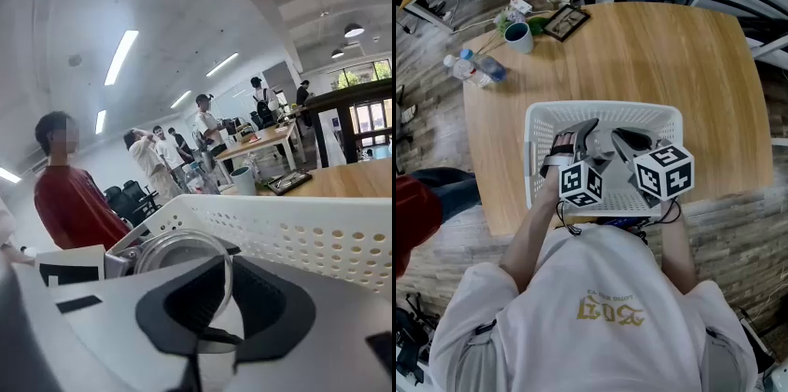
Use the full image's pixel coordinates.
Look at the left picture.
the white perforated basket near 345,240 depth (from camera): 3 inches
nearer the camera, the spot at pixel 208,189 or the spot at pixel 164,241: the spot at pixel 164,241
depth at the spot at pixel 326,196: 12 inches
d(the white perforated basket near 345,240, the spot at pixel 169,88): 252 inches
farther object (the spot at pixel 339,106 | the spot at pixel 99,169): the spot at pixel 99,169
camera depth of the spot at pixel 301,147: 66 inches
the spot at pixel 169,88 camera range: 187 inches
